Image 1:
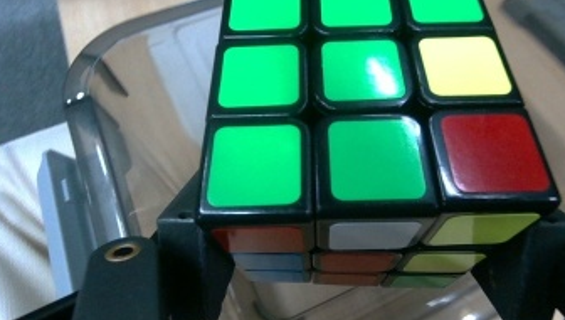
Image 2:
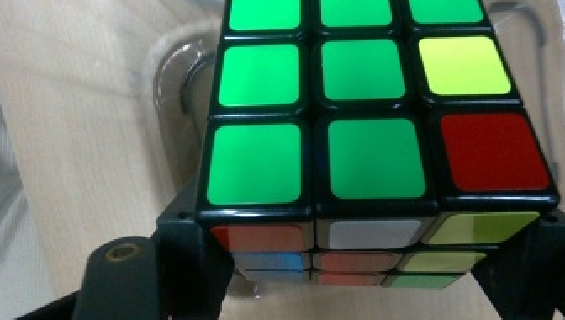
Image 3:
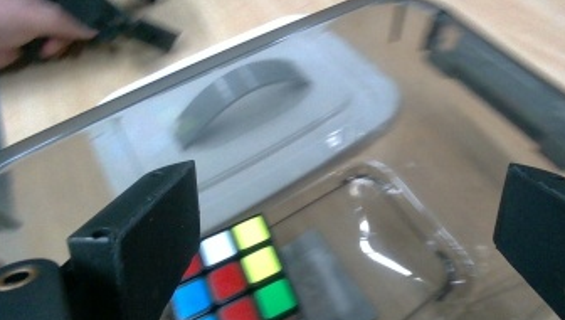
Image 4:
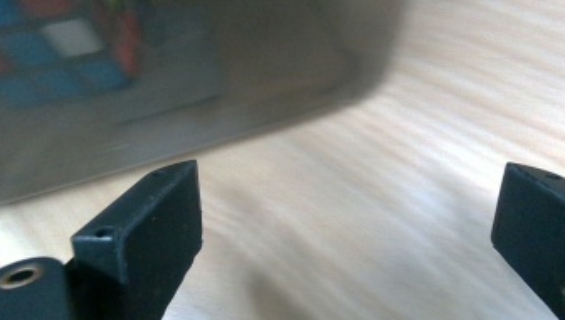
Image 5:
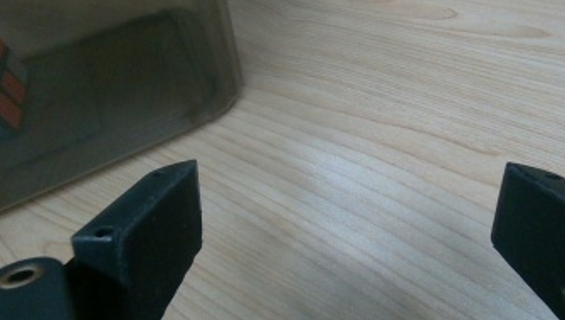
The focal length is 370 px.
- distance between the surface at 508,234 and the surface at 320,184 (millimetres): 81
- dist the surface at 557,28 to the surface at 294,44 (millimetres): 147
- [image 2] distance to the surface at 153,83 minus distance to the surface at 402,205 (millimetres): 103
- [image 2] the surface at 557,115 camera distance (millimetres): 174
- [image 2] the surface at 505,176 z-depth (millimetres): 61
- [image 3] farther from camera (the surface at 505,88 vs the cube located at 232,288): cube located at 232,288
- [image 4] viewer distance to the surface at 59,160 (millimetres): 158
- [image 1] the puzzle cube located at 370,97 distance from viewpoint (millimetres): 58
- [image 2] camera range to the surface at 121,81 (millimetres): 164
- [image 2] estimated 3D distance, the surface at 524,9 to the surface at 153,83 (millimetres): 177
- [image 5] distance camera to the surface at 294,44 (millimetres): 216
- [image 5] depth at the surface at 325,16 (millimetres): 229
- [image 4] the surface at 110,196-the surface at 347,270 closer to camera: surface at 347,270
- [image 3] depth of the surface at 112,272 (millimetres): 62
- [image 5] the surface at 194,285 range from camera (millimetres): 139
